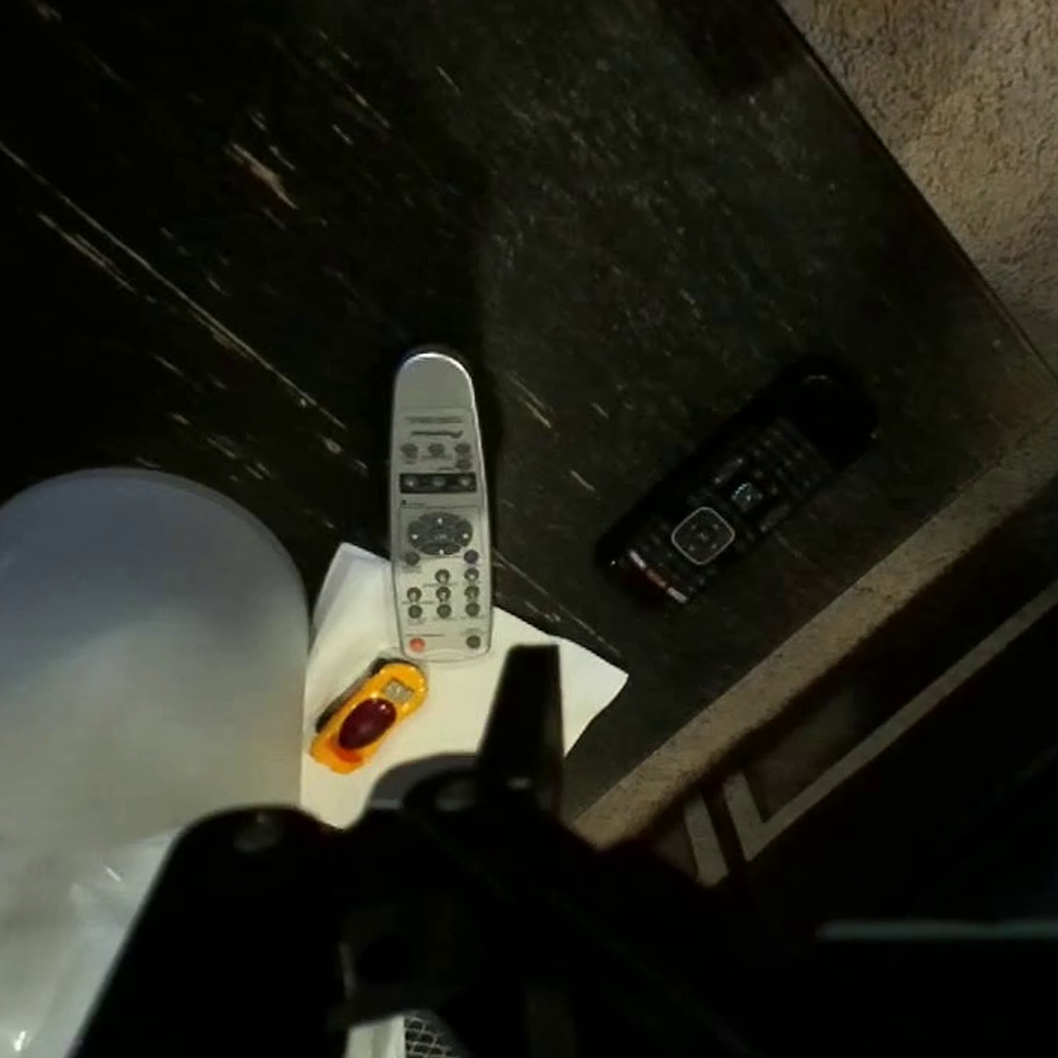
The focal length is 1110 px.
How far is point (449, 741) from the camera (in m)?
0.599
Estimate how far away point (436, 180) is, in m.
0.474
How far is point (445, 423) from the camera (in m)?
0.498
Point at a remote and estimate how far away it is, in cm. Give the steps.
Location: (440, 501)
Edges: (391, 507), (487, 502)
Size in the image = √((487 − 391)² + (507 − 502)²) = 96 px
Actual size ≈ 4.4 cm
Distance = focal length × actual size / size in the image = 1110 × 4.4 / 96 = 50.9 cm
